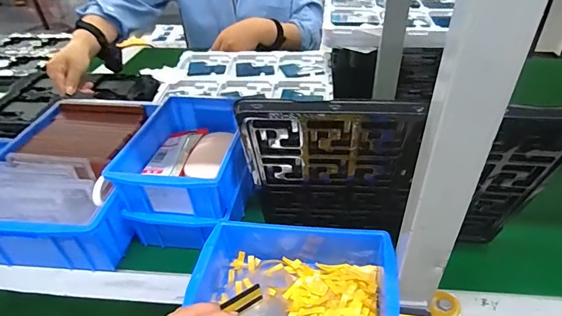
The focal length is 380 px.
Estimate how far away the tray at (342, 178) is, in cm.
39.3
